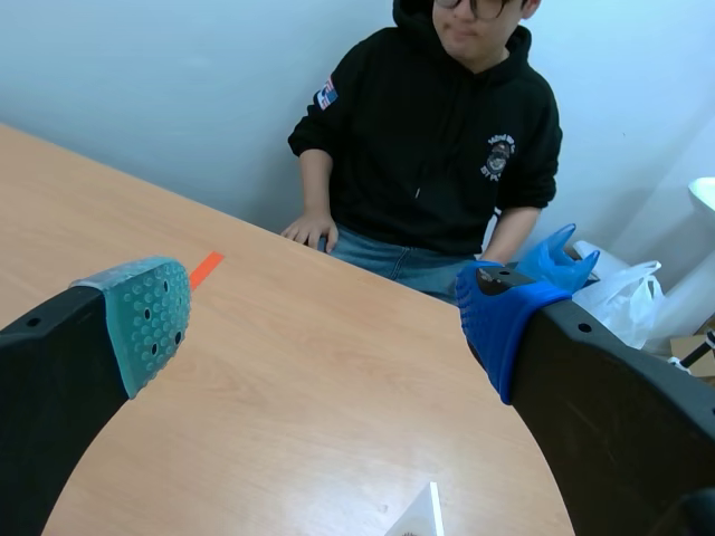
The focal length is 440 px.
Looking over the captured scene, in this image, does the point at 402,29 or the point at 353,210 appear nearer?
the point at 402,29

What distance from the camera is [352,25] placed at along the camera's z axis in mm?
956

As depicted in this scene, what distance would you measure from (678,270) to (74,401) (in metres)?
2.460

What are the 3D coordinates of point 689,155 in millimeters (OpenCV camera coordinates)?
(1432, -485, 1897)

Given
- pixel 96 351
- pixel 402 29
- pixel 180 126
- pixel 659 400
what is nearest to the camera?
pixel 659 400

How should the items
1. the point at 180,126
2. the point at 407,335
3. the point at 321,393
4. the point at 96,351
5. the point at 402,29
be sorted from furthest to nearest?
the point at 180,126 > the point at 402,29 > the point at 407,335 > the point at 321,393 > the point at 96,351

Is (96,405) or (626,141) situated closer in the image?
(96,405)

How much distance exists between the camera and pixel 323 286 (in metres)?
0.642

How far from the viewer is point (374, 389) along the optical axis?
1.735 feet

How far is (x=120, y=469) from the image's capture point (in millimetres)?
386

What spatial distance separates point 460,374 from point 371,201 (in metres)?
0.476

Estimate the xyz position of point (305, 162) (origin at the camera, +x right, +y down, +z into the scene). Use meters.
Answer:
(-0.130, -0.228, 0.966)

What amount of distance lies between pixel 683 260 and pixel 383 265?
1758 millimetres

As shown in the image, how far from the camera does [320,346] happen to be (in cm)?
55.4

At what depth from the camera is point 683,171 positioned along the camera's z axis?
1.937 m

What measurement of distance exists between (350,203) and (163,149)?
49.2cm

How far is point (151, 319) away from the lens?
0.111 m

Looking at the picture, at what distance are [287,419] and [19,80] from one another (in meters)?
0.953

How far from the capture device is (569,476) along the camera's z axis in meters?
0.087

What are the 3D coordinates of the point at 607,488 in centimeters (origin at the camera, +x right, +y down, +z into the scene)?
(4.3, 3.9, 7.6)

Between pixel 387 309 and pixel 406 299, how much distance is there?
0.044 meters

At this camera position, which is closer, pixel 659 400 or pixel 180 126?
pixel 659 400

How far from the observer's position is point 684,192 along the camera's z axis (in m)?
1.954
